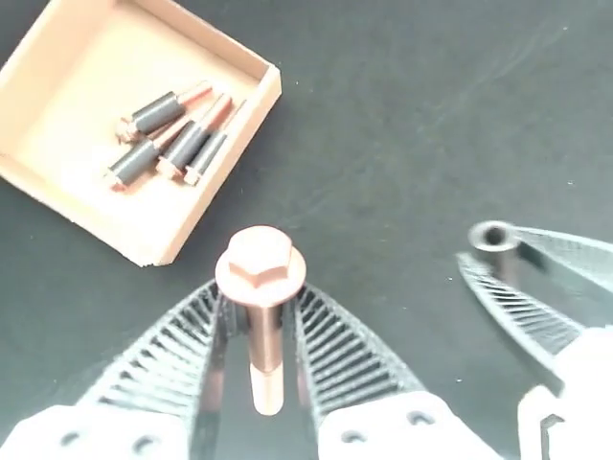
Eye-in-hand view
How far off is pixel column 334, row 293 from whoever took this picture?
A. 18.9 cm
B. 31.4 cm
B
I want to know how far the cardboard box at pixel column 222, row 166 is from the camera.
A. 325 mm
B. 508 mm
A
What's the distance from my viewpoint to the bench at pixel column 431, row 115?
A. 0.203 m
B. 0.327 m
B
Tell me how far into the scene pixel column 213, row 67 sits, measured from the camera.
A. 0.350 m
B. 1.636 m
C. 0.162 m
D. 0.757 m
A
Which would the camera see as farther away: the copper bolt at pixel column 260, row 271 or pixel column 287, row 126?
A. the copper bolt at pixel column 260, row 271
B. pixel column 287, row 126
B
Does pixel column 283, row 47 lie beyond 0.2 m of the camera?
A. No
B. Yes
B
